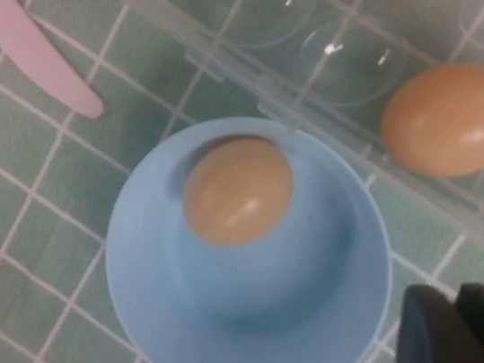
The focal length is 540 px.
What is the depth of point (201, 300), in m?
0.274
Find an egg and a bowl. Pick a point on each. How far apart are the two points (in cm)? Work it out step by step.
Egg: pixel (454, 119), depth ≈ 20.3 cm
Bowl: pixel (255, 325), depth ≈ 26.9 cm
Difference across the image ≈ 11.5 cm
Depth difference = 26.9 − 20.3 = 6.6 cm
Straight-line distance = √(difference across the image² + depth difference²) = √(11.5² + 6.6²) = 13.3 cm
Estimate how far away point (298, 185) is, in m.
0.254
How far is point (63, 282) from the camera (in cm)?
29.6
